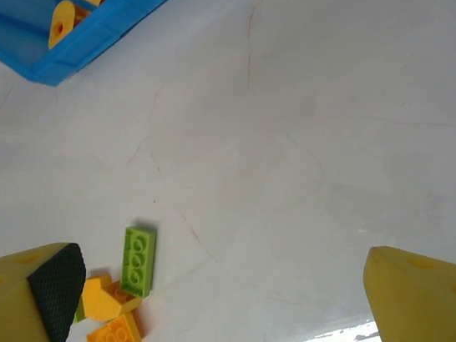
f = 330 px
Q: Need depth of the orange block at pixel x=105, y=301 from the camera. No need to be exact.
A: ~31 centimeters
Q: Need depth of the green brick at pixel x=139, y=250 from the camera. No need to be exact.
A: ~33 centimeters
